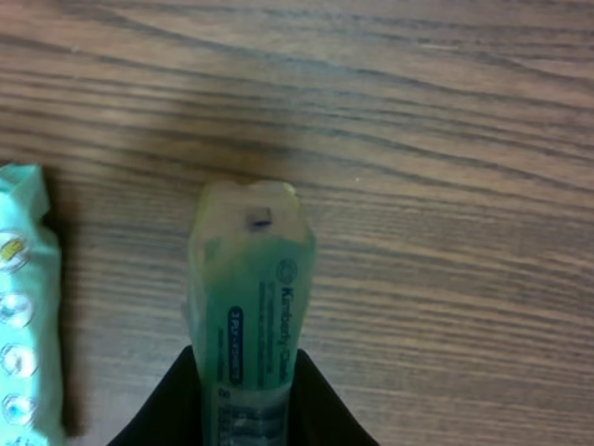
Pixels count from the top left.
Checking the spot at (444, 34) against the spot at (568, 262), the one with less depth is the spot at (444, 34).
The spot at (217, 378) lies at a distance from the spot at (568, 262) of about 15.2 cm.
As the crow flies, the spot at (358, 188) to the spot at (444, 34) is 6.0 cm.
From where the picture was taken, the spot at (389, 428) is about 17.2 cm away.
Of the spot at (217, 378) and the spot at (454, 143), the lower depth value goes to the spot at (217, 378).
Looking through the camera, the spot at (358, 394) is about 16.7 cm away.
Along the camera's viewing axis, the spot at (358, 188) is 15.0 cm out.
The actual distance between the spot at (454, 143) and the spot at (389, 428) is close to 11.8 cm.
